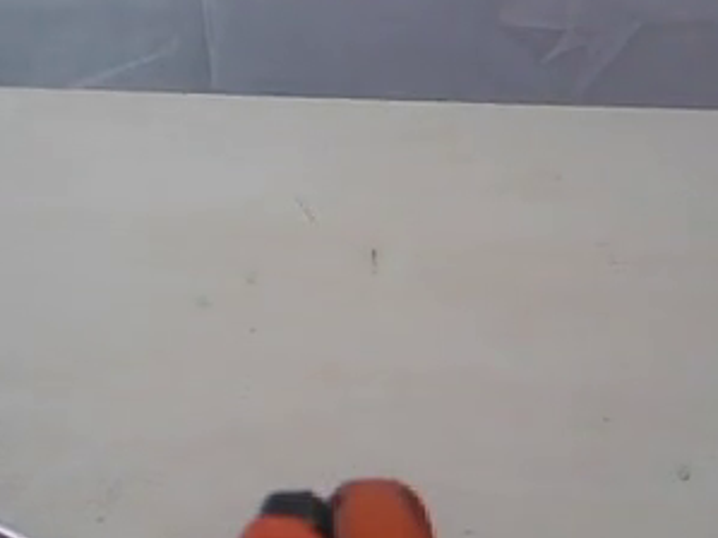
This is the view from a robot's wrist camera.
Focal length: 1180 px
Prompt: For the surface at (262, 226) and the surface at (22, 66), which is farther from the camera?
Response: the surface at (22, 66)

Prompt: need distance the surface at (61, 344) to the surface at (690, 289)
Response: ~260 millimeters

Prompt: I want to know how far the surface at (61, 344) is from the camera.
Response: ~479 millimeters

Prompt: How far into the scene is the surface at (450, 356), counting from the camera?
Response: ~462 millimeters

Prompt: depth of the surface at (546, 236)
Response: ~538 millimeters

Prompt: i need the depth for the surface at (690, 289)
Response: ~495 millimeters

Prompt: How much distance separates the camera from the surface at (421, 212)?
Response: ~563 millimeters

